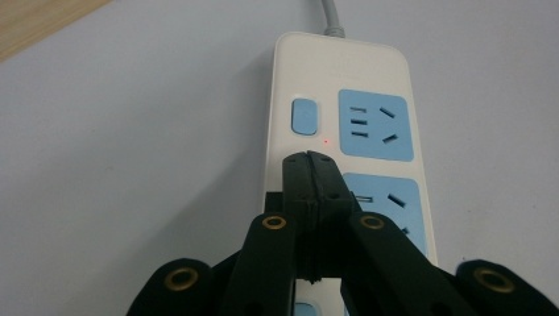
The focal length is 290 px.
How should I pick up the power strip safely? Hold it by its plastic casing with dry hands, and keep anything metal out of the socket slots.
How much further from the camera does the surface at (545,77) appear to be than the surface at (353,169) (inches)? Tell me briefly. 3.2 in.
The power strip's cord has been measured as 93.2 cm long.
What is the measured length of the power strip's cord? 93.2 cm
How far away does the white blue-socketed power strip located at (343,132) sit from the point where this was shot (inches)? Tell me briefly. Roughly 5.0 in from the viewpoint.
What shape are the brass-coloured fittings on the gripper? Round, like rings.
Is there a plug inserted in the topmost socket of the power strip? No, it's empty.
